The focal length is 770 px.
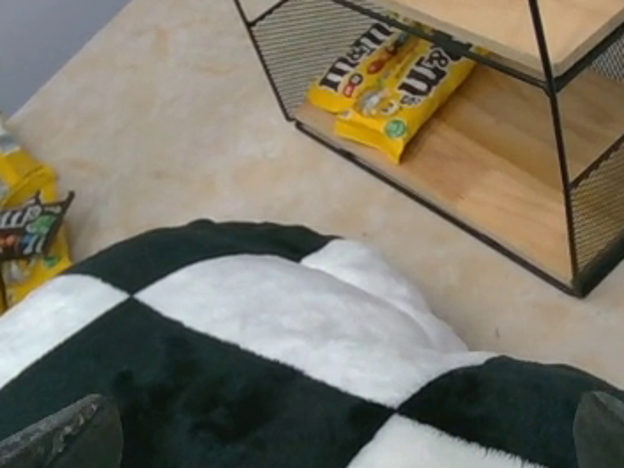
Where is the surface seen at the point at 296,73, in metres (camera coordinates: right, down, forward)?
(-0.012, -0.135, 0.666)

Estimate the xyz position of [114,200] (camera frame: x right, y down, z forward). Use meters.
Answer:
(-0.165, -0.027, 0.662)

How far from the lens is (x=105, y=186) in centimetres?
67.9

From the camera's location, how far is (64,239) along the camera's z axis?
2.064 ft

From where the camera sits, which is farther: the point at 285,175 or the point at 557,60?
the point at 285,175

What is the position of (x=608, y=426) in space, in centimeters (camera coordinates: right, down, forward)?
(5.1, 3.3, 12.4)

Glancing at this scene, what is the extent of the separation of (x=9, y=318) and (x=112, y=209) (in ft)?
0.952

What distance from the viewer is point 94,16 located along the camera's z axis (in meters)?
0.924

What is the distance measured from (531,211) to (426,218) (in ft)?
0.250

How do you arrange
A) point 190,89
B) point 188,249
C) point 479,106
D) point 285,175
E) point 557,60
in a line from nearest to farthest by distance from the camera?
point 557,60, point 188,249, point 479,106, point 285,175, point 190,89

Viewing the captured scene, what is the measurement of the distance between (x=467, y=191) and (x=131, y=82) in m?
0.404

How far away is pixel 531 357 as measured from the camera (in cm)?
42.8

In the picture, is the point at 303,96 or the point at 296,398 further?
the point at 303,96

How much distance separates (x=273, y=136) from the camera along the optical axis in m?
0.643

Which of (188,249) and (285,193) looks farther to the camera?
(285,193)

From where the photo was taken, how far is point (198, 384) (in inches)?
10.91

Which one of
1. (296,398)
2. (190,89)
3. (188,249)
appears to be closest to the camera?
(296,398)

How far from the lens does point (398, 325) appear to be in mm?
335

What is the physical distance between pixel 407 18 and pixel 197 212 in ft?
0.881

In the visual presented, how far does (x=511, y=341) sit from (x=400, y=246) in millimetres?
111

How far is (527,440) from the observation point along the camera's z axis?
22.4cm

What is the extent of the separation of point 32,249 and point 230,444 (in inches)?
15.66

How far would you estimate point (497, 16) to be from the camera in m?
0.363
